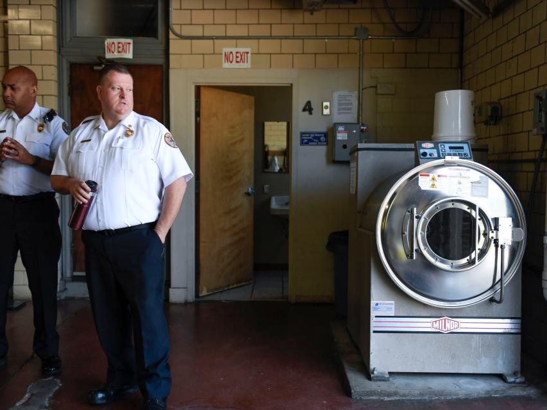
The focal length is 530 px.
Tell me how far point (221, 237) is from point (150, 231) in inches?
115

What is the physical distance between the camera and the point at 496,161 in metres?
4.09

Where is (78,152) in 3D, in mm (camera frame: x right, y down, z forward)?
(-1039, -282, 2801)

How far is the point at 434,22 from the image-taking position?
198 inches

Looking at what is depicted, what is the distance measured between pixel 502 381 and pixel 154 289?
2.13m

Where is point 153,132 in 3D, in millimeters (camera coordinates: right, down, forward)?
(-636, -383, 2792)

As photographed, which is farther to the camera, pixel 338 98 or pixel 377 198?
pixel 338 98

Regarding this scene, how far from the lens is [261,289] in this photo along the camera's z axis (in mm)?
5858

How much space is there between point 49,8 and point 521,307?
4.74m

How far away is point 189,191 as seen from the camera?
5186mm

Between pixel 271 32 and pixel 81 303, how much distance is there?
3202 mm

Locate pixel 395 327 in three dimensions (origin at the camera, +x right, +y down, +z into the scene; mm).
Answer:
(734, 736, 3186)

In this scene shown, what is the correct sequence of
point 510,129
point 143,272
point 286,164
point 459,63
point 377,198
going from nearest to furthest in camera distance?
point 143,272 → point 377,198 → point 510,129 → point 459,63 → point 286,164

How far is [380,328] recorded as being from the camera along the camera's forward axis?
3.19m

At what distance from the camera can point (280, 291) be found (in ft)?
18.8

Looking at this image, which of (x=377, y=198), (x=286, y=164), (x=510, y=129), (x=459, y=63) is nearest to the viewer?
(x=377, y=198)

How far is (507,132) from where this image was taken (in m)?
3.97

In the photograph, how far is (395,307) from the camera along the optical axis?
3175mm

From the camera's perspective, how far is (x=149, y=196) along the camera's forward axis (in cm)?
275

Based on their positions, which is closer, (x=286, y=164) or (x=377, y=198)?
(x=377, y=198)

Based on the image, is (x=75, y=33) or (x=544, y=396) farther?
(x=75, y=33)

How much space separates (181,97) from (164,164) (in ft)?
8.22

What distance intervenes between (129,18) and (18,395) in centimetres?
370
